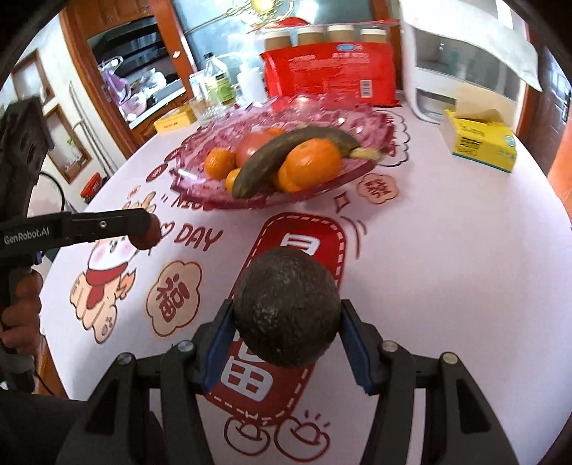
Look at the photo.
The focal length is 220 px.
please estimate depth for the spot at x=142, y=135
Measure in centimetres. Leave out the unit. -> 112.9
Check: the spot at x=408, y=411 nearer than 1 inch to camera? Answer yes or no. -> no
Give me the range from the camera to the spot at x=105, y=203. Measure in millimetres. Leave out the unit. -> 407
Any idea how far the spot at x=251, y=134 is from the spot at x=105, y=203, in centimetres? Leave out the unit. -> 45.0
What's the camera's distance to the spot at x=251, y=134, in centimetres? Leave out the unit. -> 24.7
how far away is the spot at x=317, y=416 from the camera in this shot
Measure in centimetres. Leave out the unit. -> 12.6
